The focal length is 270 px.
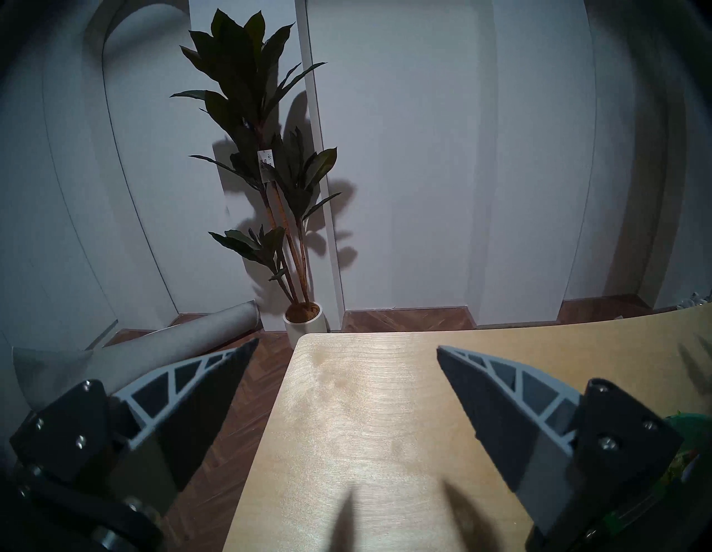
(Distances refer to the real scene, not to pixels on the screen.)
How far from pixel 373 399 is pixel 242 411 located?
1.097 meters

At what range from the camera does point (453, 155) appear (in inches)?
51.28

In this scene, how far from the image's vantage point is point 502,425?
2.79 inches

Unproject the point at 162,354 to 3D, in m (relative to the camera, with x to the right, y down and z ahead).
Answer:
(-1.042, 0.444, 1.385)

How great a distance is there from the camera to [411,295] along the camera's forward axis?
1.709m

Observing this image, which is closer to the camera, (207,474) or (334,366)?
(334,366)

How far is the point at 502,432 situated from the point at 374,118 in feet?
4.726

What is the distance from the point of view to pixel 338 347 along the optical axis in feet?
1.419

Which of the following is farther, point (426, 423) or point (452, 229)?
point (452, 229)

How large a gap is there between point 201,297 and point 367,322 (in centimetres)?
120.3

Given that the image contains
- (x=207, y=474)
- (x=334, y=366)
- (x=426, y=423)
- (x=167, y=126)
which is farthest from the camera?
(x=167, y=126)

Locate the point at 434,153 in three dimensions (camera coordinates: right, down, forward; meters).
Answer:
(0.423, -0.606, 1.308)

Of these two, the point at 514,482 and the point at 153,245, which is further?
the point at 153,245

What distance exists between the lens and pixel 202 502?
0.816m

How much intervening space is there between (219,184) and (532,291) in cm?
184.6

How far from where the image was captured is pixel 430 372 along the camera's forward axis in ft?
1.204

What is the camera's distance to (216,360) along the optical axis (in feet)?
0.289

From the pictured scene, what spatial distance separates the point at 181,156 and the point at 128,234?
2.015 ft

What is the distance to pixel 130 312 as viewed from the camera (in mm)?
1756

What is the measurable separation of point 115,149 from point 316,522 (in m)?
2.073

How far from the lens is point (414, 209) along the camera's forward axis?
57.12 inches

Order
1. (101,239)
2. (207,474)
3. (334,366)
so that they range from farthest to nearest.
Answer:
(101,239), (207,474), (334,366)

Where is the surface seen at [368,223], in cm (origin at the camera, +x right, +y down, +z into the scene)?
(10.5, -28.8, 151.7)
